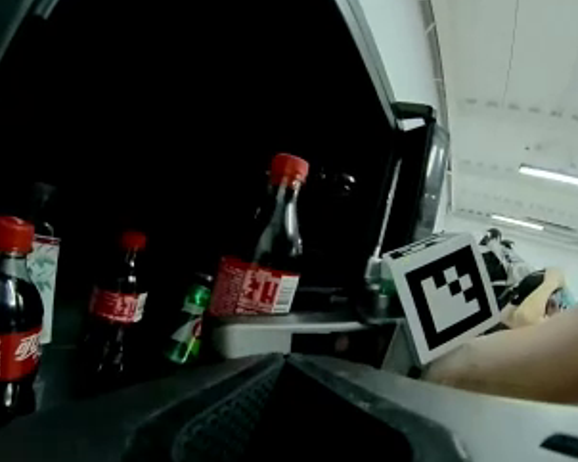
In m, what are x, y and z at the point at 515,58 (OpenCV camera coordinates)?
(1.951, -1.442, 1.878)

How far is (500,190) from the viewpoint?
4.513 meters

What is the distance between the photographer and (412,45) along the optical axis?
1.599 m

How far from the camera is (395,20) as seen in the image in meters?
1.281

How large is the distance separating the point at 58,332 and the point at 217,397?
32.1 cm

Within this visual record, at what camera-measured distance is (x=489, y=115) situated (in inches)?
109.77

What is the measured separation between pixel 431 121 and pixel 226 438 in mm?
341

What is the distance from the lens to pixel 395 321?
0.165m

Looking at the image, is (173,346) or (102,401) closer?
(102,401)

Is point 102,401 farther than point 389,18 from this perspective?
No

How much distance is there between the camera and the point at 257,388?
89mm

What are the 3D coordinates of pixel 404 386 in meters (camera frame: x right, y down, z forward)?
(0.037, 0.049, 0.082)

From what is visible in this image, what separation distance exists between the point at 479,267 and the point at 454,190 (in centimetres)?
612.2

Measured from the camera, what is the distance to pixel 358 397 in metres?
0.077

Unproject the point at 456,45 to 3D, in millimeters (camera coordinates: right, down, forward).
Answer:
(1469, -1593, 2047)

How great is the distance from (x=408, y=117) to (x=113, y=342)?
1.332ft

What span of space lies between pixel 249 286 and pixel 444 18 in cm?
242.8

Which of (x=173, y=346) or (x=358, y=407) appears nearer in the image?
(x=358, y=407)

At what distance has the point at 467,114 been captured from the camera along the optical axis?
292.3cm

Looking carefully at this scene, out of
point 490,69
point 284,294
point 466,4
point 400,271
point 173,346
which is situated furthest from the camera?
point 490,69

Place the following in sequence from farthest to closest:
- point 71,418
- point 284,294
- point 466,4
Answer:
1. point 466,4
2. point 284,294
3. point 71,418

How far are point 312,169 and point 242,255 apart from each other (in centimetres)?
16.9

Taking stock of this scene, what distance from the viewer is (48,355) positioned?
240mm
